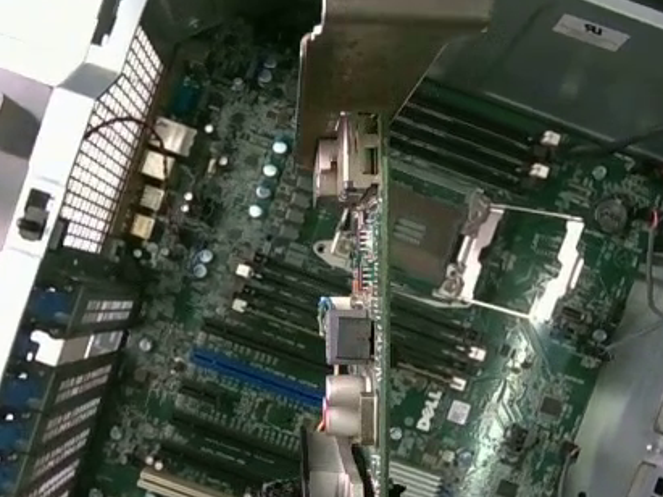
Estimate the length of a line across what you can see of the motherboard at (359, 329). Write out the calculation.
Real span ≈ 30.1 cm
Edge pixels: (123, 252), (585, 404)
Span in pixels = √((585 − 123)² + (404 − 252)²) = 486 px
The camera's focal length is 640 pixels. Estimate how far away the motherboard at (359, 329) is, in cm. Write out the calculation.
Distance = focal length × real span / span in pixels = 640 × 30.1 / 486 = 39.6 cm
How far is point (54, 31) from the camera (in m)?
0.41
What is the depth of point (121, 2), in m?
0.26
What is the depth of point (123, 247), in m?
0.37
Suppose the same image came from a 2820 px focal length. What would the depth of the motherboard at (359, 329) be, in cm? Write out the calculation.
Distance = focal length × real span / span in pixels = 2820 × 30.1 / 486 = 174.7 cm
